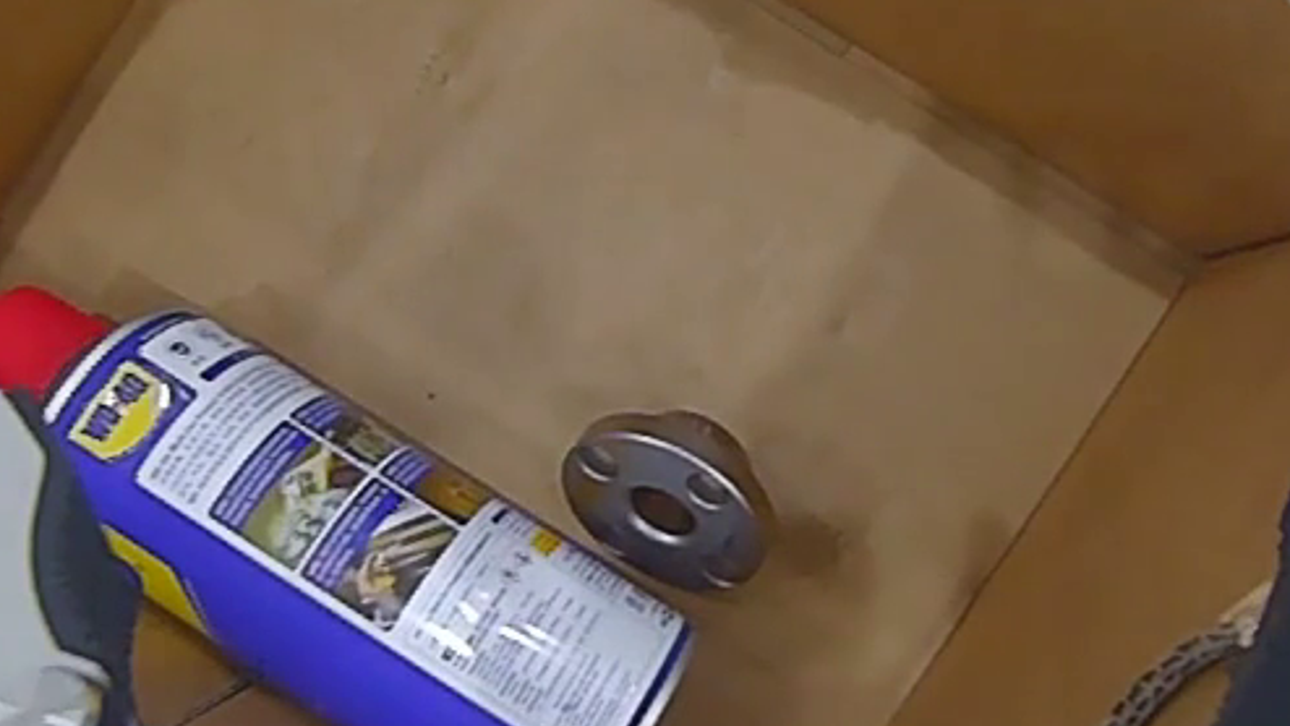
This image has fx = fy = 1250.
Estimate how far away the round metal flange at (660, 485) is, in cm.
31.7
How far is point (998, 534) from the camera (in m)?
0.331
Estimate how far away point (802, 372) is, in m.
0.337
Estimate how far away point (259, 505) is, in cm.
28.3
